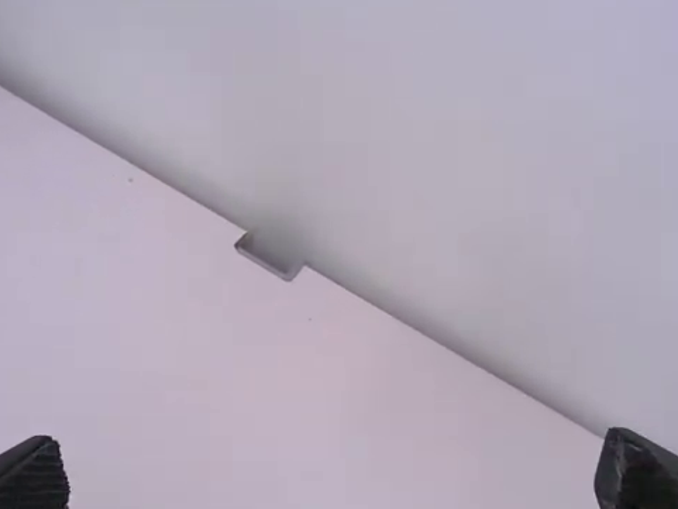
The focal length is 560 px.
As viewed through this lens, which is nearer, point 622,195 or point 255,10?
point 622,195

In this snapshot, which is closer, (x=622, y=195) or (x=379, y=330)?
(x=622, y=195)

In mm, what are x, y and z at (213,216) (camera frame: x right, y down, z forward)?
(-124, -38, 546)

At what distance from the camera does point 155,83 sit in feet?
1.724

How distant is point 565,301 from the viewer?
0.478m

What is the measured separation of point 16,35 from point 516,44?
496mm

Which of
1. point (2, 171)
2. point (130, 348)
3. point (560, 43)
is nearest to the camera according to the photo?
point (560, 43)

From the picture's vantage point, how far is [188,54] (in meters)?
0.495

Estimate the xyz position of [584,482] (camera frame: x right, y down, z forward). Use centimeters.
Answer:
(20.9, 19.5, 47.2)

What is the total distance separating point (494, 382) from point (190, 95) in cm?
39.1

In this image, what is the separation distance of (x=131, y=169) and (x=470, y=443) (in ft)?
1.344

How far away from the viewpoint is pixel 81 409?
1.196 feet

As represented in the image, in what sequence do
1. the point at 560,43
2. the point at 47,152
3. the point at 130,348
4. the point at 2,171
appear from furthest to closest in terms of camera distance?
the point at 47,152
the point at 2,171
the point at 130,348
the point at 560,43

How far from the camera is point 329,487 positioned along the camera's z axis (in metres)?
0.389

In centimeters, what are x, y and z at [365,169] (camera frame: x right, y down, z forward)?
(2.3, -7.4, 48.6)

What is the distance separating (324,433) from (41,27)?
1.575 feet

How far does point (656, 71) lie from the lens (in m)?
0.366

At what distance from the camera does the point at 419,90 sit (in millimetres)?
432

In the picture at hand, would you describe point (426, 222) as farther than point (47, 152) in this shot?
No

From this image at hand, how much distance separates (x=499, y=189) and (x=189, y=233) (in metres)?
0.280

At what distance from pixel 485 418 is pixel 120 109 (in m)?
0.463

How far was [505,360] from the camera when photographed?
53.6 centimetres

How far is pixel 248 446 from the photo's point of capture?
389 mm
